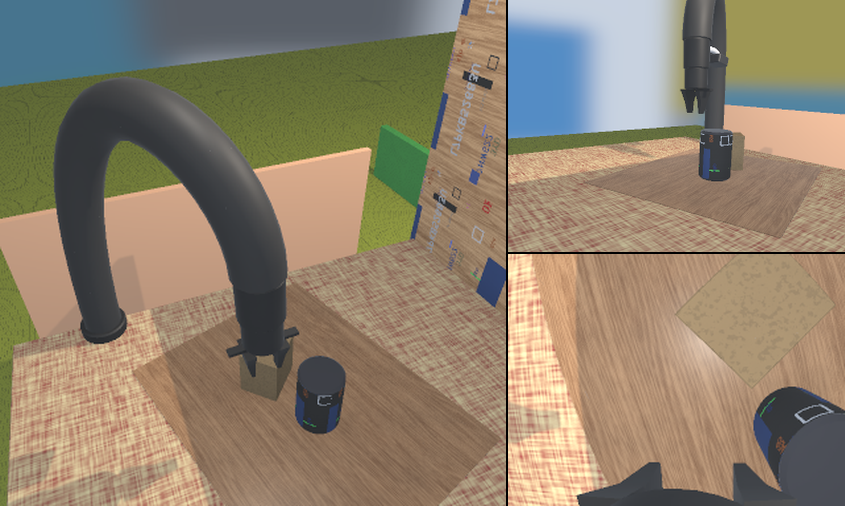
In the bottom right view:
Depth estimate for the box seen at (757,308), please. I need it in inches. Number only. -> 6.5
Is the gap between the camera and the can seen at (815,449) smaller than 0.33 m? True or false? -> true
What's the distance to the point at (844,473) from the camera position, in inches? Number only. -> 6.0
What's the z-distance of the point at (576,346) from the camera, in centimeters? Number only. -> 27.2
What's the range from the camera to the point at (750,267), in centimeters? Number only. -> 16.2
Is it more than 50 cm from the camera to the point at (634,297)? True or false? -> false
